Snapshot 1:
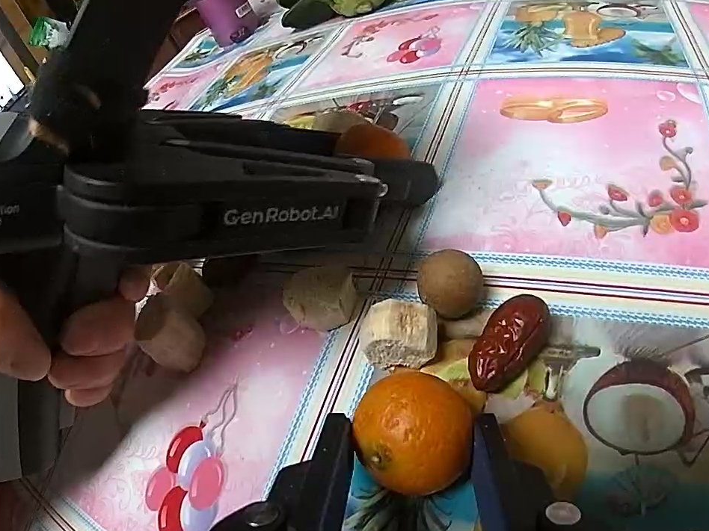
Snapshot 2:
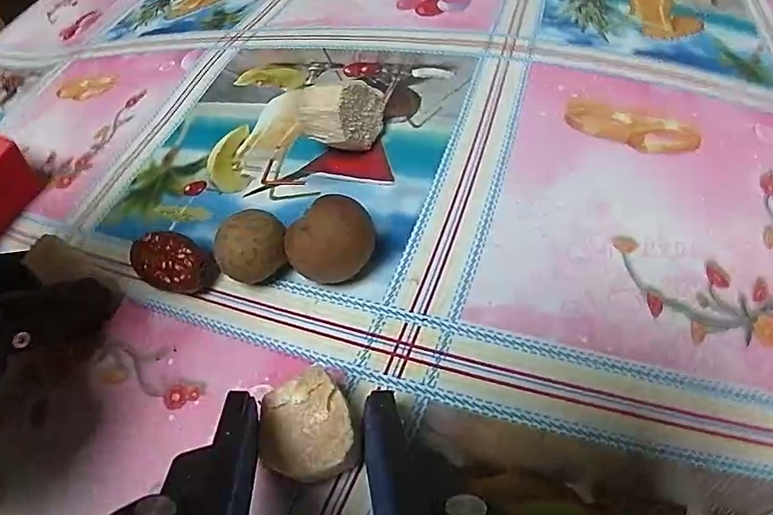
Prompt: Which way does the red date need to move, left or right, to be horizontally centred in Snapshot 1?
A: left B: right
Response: A

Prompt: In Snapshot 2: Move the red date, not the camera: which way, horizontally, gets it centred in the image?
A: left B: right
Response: B

